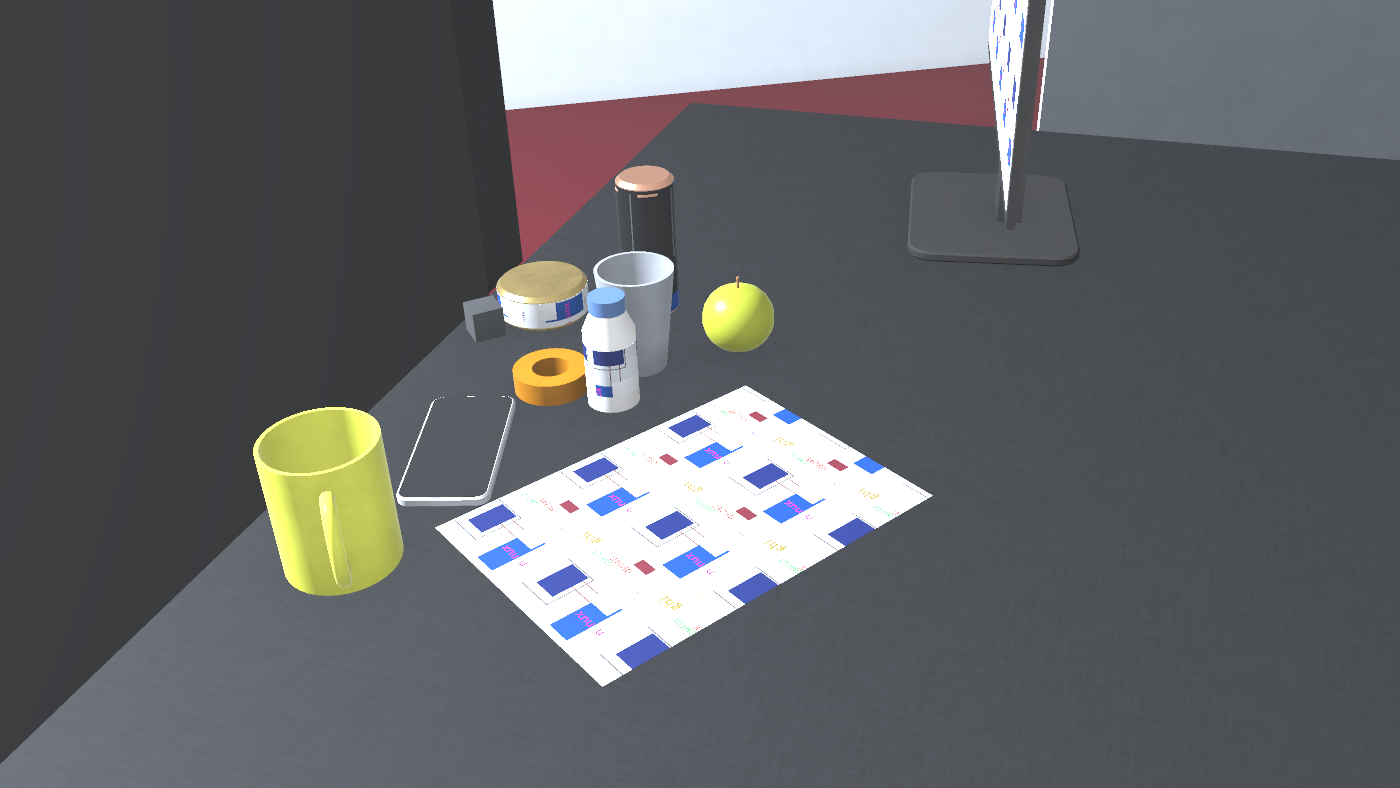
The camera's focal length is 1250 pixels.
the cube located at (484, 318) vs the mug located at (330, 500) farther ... the cube
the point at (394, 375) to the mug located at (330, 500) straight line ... 0.99 m
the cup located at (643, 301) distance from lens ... 1.03 m
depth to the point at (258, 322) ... 1.45 m
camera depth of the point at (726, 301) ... 1.07 m
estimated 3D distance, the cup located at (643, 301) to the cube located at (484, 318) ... 0.18 m
